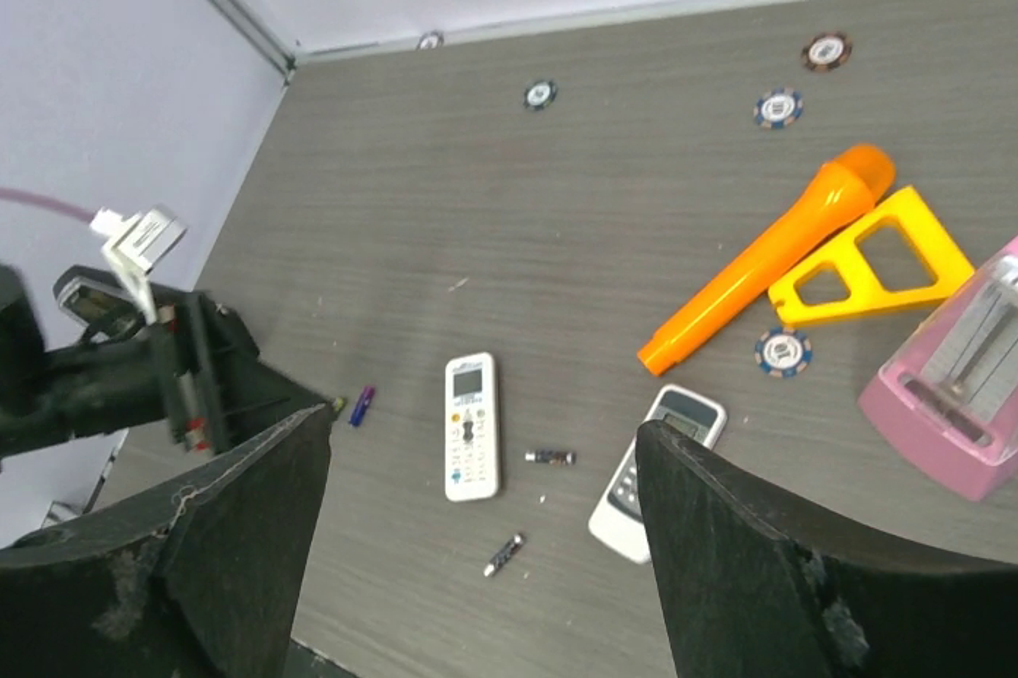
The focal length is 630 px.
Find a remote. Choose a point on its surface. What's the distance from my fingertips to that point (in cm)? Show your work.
Where the fingertips would meet: at (479, 424), depth: about 14.9 cm
Remote: at (469, 371), depth: about 58.0 cm
Forward = object depth - fingertip depth = 58.0 - 14.9 = 43.1 cm
Right of the fingertips: about -1.8 cm
Down from the fingertips: about 0.1 cm
Straight-line distance = sqrt(forward^2 + right^2 + down^2) = sqrt(43.1^2 + (-1.8)^2 + 0.1^2) = 43.1 cm
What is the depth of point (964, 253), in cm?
45.1
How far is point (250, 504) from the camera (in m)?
0.101
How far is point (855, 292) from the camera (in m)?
0.460
